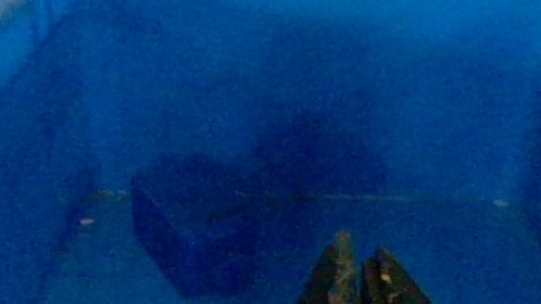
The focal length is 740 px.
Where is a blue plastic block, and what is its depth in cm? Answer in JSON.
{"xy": [195, 222], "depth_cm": 39.9}
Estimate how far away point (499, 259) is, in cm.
44.6
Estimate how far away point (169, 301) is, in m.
0.407
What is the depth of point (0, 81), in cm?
33.9
